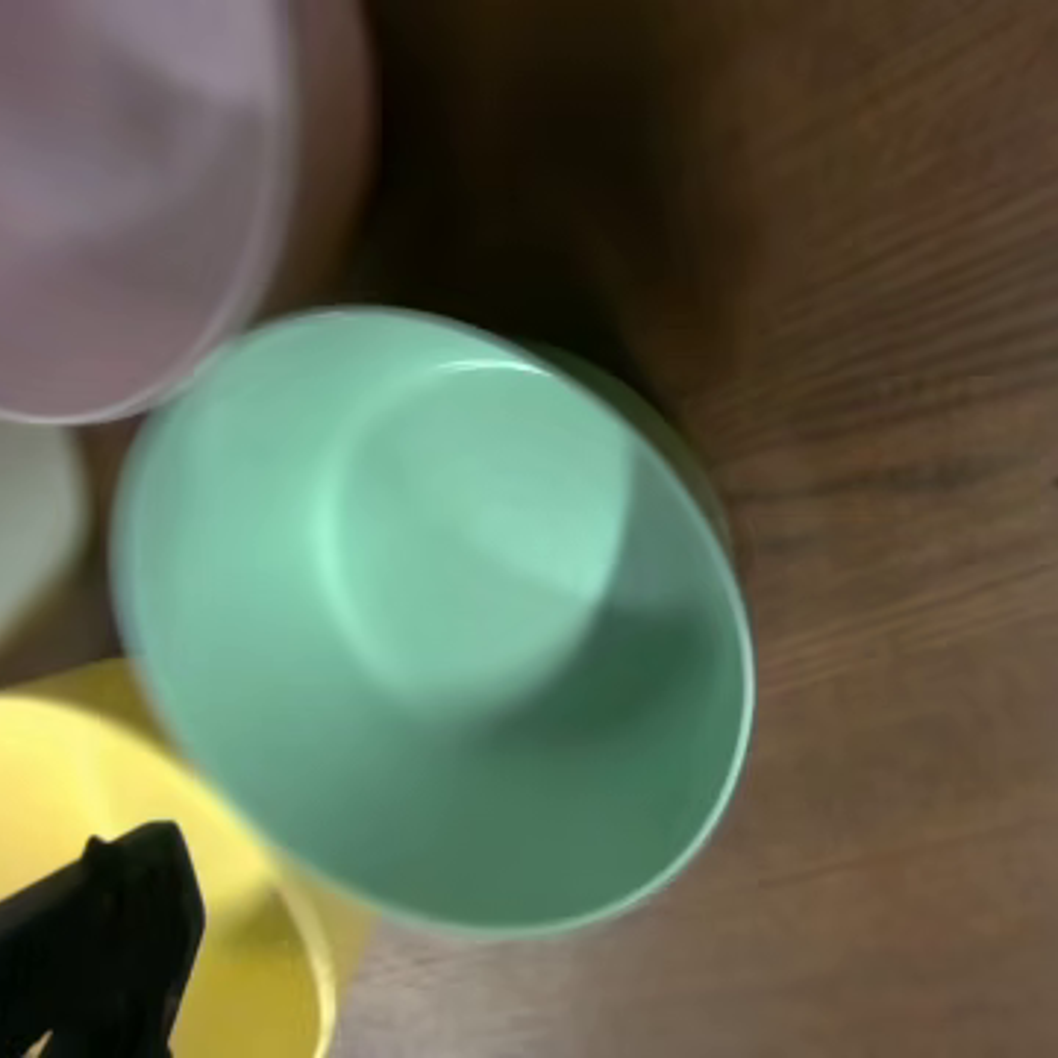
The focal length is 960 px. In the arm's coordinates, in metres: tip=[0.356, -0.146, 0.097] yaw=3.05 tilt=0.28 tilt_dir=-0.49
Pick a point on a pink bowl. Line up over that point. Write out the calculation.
Pink bowl: at (54, 174)
Going straight down, the gripper lands at: (791, 538)
Error right in the image: about -0.164 m
Error up in the image: about 0.070 m
Image right, in the arm's axes = (cos(yaw), sin(yaw)) = (cos(3.05), sin(3.05)) = (-0.996, 0.091)
Image up, in the arm's axes = (-sin(yaw), cos(yaw)) = (-0.091, -0.996)
Move = error right * image right + error up * image up = -0.164 * (-0.996, 0.091) + 0.070 * (-0.091, -0.996) = (0.157, -0.085) m
Goal = tip + move = (0.356, -0.146) + (0.157, -0.085) = (0.513, -0.231) m
Length of the move = sqrt(0.157^2 + (-0.085)^2) = 0.179 m
Lined up before moving (within 0.02 m)? 0.179 >= 0.02, so no
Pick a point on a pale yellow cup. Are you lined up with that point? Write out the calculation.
Pale yellow cup: at (33, 768)
Going straight down, the gripper lands at: (791, 538)
Error right in the image: about -0.161 m
Error up in the image: about -0.055 m
Image right, in the arm's axes = (cos(yaw), sin(yaw)) = (cos(3.05), sin(3.05)) = (-0.996, 0.091)
Image up, in the arm's axes = (-sin(yaw), cos(yaw)) = (-0.091, -0.996)
Move = error right * image right + error up * image up = -0.161 * (-0.996, 0.091) + (-0.055) * (-0.091, -0.996) = (0.165, 0.040) m
Goal = tip + move = (0.356, -0.146) + (0.165, 0.040) = (0.521, -0.106) m
Length of the move = sqrt(0.165^2 + 0.040^2) = 0.170 m
Lined up (within 0.02 m)? 0.170 >= 0.02, so no
